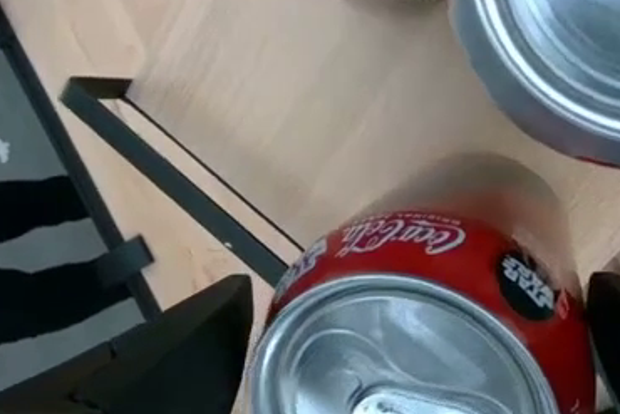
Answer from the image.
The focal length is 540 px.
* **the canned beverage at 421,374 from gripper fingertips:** 0.027 m
